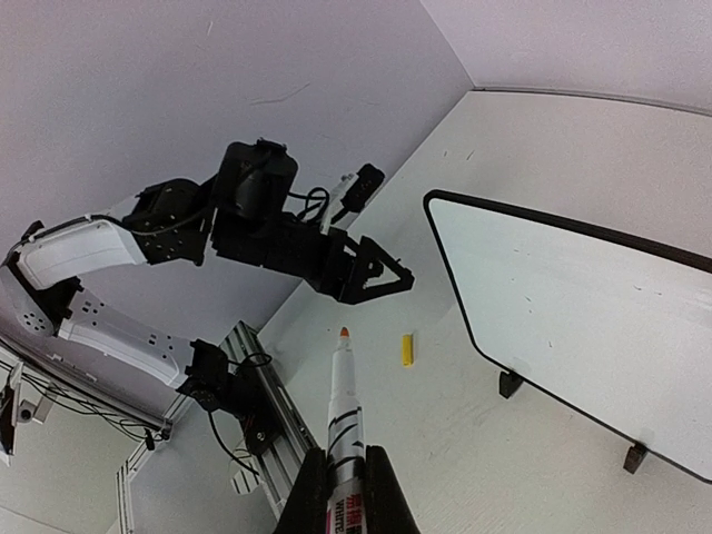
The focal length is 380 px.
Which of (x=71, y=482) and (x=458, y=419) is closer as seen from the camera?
(x=458, y=419)

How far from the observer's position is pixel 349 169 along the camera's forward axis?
0.748m

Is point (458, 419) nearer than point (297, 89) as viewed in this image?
Yes

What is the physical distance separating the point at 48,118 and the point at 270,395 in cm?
59.8

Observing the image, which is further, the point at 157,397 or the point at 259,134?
the point at 157,397

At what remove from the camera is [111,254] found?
34.6 cm

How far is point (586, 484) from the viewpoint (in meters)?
0.263

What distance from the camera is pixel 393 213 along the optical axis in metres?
0.693

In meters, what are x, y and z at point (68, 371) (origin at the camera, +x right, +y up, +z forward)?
(-0.562, -0.208, 0.611)

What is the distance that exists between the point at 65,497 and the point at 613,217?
1571 mm

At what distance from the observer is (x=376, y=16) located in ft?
2.123

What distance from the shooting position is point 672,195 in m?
0.346

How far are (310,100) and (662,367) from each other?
0.664 meters

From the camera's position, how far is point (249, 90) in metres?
0.606

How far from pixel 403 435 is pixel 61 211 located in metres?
0.639

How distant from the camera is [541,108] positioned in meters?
0.591

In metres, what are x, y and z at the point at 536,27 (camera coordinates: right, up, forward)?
(0.330, 0.420, 0.522)
